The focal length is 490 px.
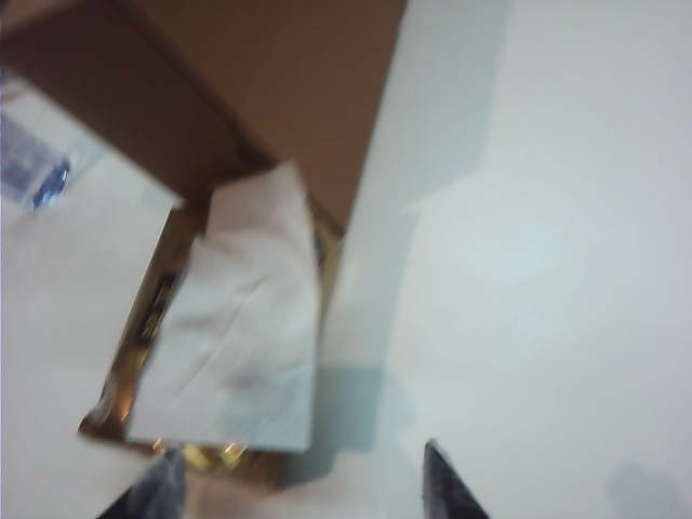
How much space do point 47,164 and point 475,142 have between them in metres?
0.414

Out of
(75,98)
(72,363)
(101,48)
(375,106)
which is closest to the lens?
(101,48)

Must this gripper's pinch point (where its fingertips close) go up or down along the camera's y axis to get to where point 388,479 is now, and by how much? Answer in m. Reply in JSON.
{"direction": "down", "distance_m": 0.065}

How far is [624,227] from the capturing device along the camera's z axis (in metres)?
0.232

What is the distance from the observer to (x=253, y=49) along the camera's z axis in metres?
0.222

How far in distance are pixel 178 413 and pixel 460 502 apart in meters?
0.175

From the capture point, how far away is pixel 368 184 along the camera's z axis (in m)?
0.313

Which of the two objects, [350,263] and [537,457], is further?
[350,263]

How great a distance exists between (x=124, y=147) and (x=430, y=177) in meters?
0.171

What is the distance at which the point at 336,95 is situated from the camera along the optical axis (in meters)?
0.284

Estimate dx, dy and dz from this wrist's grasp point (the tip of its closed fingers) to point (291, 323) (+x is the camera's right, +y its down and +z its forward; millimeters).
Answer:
(-19, -7, 132)

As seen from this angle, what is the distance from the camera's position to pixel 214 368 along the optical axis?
228mm

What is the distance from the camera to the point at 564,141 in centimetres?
26.5

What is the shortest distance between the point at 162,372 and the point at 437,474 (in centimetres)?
17.8

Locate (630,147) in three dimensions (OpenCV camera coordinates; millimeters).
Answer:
(139, -55, 247)

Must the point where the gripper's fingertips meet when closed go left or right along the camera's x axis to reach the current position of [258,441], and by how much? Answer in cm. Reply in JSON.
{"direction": "left", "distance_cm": 3.2}

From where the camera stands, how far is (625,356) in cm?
20.8

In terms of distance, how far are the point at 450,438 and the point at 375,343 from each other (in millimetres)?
61

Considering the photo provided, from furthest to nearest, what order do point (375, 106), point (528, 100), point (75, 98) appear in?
point (375, 106)
point (528, 100)
point (75, 98)

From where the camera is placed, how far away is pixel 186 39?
0.191m

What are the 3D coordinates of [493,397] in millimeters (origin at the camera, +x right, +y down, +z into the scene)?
(64, 63, 223)

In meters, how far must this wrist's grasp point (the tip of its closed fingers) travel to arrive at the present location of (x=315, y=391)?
0.173

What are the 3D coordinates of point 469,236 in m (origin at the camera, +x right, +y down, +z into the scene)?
(0.063, -0.012, 0.265)

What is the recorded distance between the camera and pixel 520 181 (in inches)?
10.49

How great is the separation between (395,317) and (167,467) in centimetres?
18.5

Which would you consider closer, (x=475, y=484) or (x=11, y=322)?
(x=475, y=484)

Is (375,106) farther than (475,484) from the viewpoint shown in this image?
Yes
